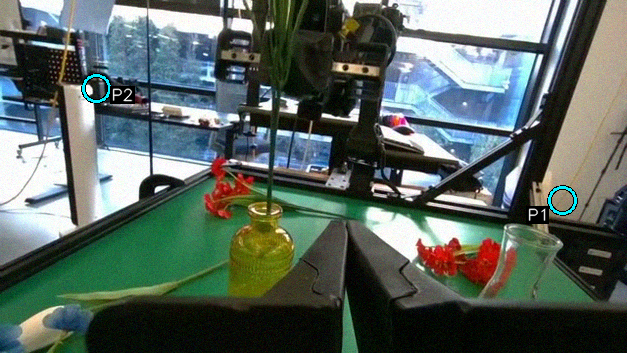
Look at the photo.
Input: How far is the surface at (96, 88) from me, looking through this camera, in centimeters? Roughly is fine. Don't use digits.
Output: two hundred eleven centimetres
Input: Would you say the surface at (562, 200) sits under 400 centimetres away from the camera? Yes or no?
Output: yes
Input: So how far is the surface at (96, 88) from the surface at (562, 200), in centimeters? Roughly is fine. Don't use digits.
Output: three hundred eighty centimetres
